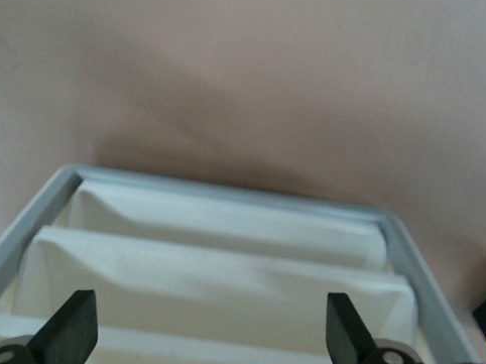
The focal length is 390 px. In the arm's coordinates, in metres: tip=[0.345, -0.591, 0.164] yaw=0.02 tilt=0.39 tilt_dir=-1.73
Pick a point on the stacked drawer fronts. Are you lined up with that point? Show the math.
Stacked drawer fronts: pixel (213, 274)
Spot straight below the gripper: (237, 147)
Error right in the image: about -0.011 m
Error up in the image: about -0.051 m
Image right, in the arm's axes = (cos(yaw), sin(yaw)) = (cos(0.02), sin(0.02)) = (1.000, 0.020)
Image up, in the arm's axes = (-sin(yaw), cos(yaw)) = (-0.020, 1.000)
Move = error right * image right + error up * image up = -0.011 * (1.000, 0.020) + (-0.051) * (-0.020, 1.000) = (-0.010, -0.051) m
Target = tip + move = (0.345, -0.591) + (-0.010, -0.051) = (0.335, -0.642) m
Length of the move = sqrt((-0.010)^2 + (-0.051)^2) = 0.052 m
Lined up (within 0.02 m)? 0.052 >= 0.02, so no
